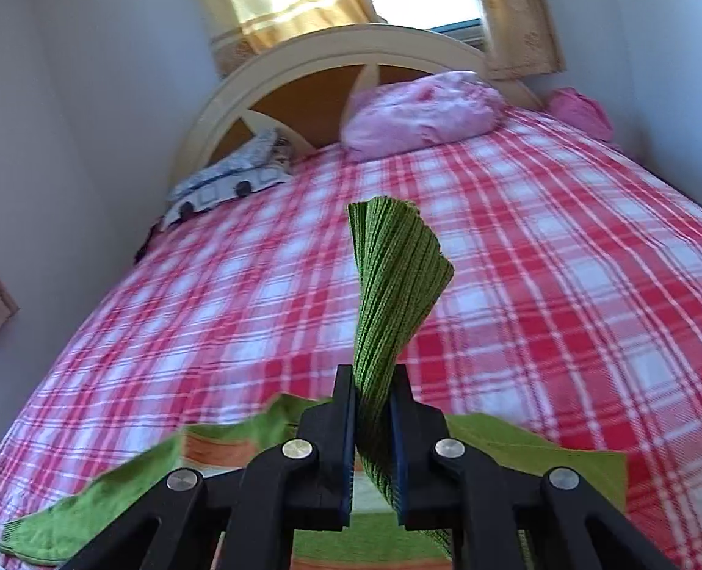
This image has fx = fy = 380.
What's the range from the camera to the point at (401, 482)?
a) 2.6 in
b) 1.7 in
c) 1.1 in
a
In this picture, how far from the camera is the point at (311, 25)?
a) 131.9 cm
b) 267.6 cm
a
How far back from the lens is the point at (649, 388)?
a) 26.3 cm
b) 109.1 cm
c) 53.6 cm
a
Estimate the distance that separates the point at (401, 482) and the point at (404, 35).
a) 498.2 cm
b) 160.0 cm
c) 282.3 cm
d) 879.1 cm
b
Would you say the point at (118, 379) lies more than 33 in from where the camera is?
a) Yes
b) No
b
